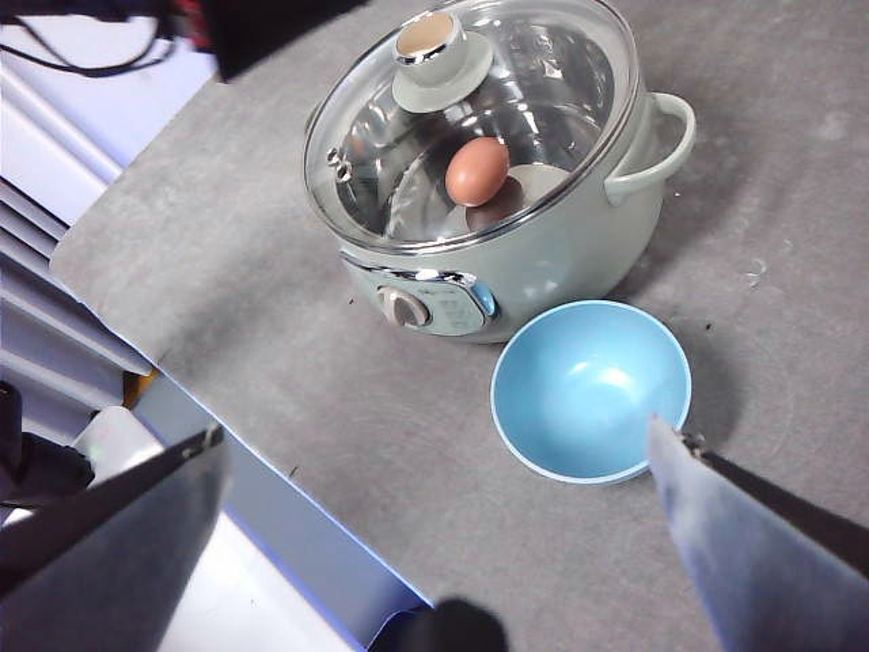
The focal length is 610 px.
(1) Which gripper side, left or right, should face the lid for a sideways push, as the camera sees it?
Solution: right
(2) To keep clear of the lid, which way should the gripper head, right or left, from the camera's view?
Solution: left
